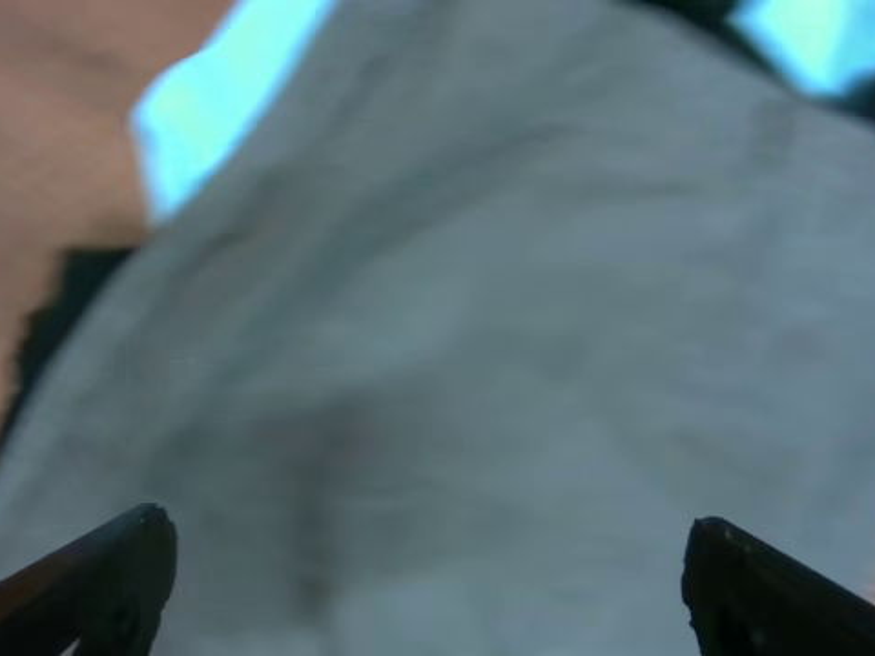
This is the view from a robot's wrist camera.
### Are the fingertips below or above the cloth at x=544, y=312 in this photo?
below

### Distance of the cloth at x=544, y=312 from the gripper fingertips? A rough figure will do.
0.15 meters

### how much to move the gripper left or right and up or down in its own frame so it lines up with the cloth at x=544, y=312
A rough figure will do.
right 0.04 meters, down 0.02 meters

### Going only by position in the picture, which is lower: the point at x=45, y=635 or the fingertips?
the point at x=45, y=635

